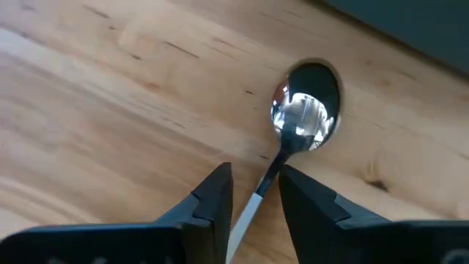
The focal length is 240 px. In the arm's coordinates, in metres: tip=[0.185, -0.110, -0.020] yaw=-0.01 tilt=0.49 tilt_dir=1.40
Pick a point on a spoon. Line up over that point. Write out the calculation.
Spoon: pixel (297, 127)
Where the gripper would land: (261, 172)
Offset right in the image ≈ 0.012 m
Offset up in the image ≈ 0.018 m
Image right, in the arm's axes = (cos(yaw), sin(yaw)) = (cos(-0.01), sin(-0.01)) = (1.000, -0.010)
Image up, in the arm's axes = (-sin(yaw), cos(yaw)) = (0.010, 1.000)
Move = offset right × image right + offset up × image up = 0.012 × (1.000, -0.010) + 0.018 × (0.010, 1.000) = (0.012, 0.018) m
New position = tip + move = (0.185, -0.110) + (0.012, 0.018) = (0.197, -0.092) m
Distance to move = √(0.012² + 0.018²) = 0.022 m
Already lined up (within 0.02 m)? 0.022 ≥ 0.02, so no
